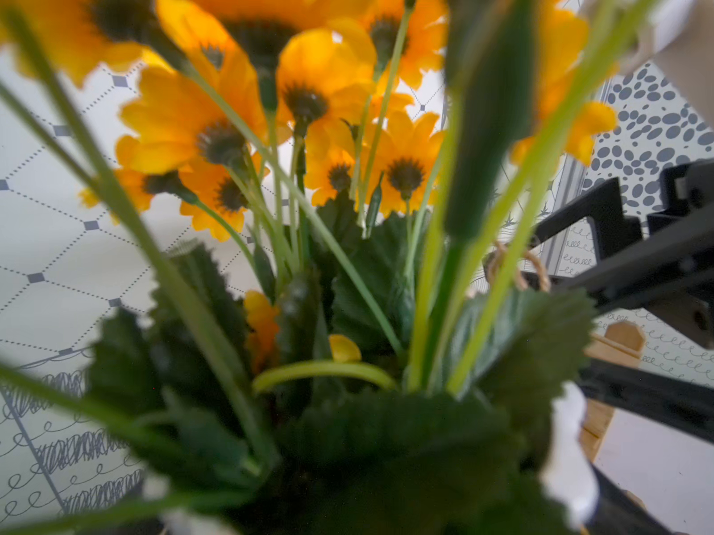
- Report the depth value at the surface at x=329, y=104. Round it.
- The camera is 8 cm from the surface at x=329, y=104.
- Report the depth value at the surface at x=89, y=432. Round it.
- The camera is 25 cm from the surface at x=89, y=432.
- Report the depth value at the surface at x=60, y=349. Round it.
- The camera is 23 cm from the surface at x=60, y=349.
